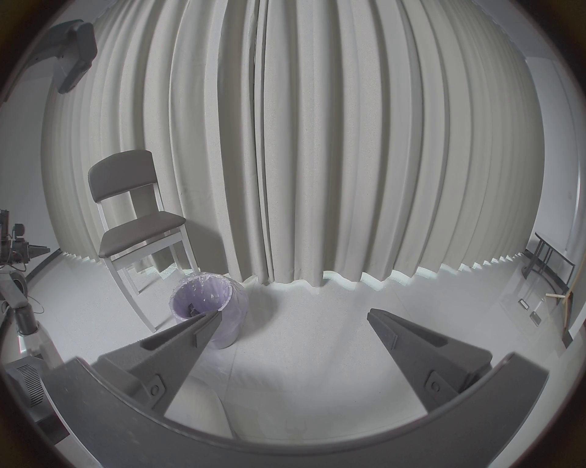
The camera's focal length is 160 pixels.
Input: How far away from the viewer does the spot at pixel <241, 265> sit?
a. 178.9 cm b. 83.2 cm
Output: b
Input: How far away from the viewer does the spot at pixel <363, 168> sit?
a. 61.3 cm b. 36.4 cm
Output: a
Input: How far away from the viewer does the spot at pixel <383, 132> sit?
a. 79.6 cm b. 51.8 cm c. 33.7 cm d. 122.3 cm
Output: b
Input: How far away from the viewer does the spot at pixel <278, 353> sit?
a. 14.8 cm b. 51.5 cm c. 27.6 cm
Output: b
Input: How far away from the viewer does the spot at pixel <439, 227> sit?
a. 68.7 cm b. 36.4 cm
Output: a
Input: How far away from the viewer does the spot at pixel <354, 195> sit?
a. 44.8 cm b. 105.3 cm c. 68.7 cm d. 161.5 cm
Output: c
